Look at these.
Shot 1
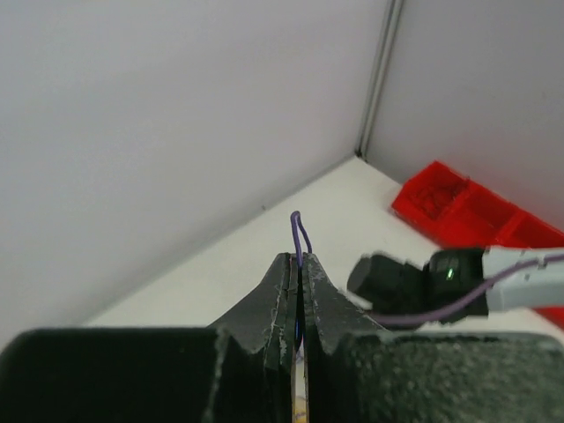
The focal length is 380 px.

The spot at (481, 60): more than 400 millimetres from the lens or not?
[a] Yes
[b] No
a

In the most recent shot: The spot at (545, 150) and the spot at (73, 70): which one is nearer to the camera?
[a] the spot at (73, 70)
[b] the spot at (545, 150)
a

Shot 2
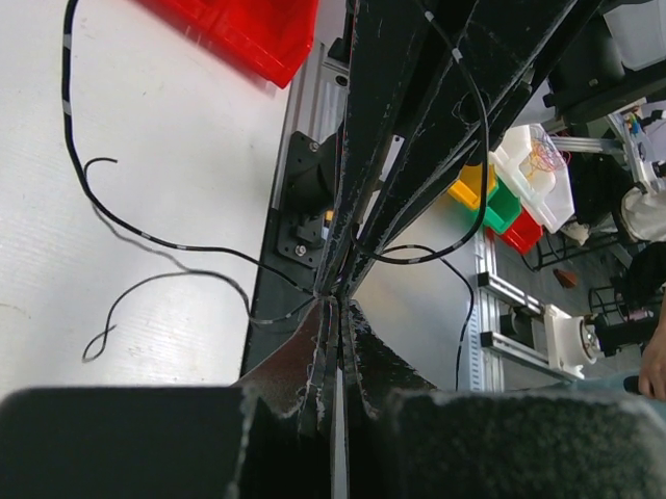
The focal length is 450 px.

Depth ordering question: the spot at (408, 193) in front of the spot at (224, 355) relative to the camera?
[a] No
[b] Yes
b

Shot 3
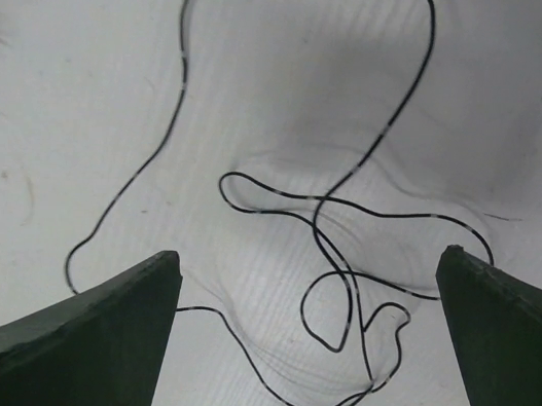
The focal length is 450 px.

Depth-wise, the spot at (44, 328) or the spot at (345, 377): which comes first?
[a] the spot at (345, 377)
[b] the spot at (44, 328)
b

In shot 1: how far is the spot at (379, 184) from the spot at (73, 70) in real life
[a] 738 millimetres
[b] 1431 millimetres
a

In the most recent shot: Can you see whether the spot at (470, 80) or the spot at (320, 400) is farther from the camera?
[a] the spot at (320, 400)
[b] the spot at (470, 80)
a

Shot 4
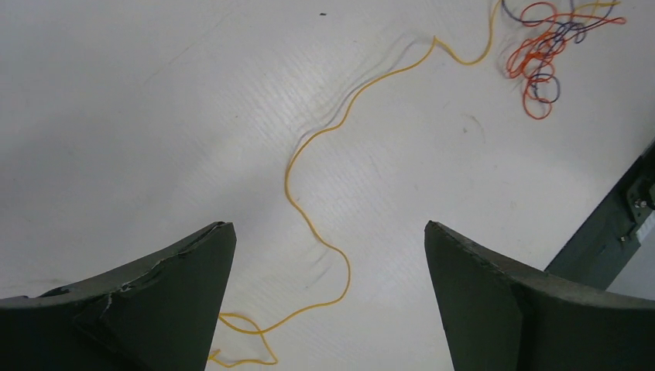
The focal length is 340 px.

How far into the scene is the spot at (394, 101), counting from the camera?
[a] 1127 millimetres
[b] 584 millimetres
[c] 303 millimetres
c

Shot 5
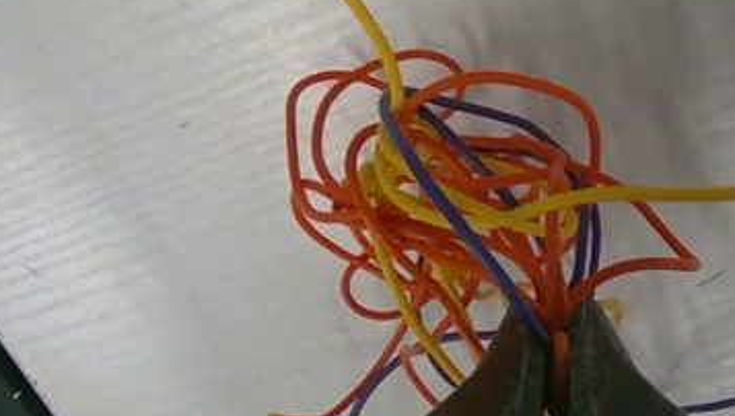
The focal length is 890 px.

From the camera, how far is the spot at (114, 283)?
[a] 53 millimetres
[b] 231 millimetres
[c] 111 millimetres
b

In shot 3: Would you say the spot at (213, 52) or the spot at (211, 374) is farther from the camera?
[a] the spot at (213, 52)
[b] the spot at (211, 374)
b

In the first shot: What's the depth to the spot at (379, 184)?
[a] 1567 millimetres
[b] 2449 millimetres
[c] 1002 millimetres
c

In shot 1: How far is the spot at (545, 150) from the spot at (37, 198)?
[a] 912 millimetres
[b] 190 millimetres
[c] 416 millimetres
a

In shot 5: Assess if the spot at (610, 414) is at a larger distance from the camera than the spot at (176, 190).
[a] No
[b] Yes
a

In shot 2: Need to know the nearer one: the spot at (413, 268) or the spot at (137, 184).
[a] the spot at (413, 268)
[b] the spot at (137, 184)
b

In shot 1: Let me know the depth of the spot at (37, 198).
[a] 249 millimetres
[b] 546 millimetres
b

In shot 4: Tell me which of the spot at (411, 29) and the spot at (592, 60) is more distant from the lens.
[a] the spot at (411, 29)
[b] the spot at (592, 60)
b

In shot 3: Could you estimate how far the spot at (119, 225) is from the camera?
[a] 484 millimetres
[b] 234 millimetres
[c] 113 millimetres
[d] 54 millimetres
b

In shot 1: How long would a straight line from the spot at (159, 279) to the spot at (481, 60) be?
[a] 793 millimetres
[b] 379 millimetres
a

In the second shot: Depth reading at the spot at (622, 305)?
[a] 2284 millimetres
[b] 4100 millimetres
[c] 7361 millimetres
b

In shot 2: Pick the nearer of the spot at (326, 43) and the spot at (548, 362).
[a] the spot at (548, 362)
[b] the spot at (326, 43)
b

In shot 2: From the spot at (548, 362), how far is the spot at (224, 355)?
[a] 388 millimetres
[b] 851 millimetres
b

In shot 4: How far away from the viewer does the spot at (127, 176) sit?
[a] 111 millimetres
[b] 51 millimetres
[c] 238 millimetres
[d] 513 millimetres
c

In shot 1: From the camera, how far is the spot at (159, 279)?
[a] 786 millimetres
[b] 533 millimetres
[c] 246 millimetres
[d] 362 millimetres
a

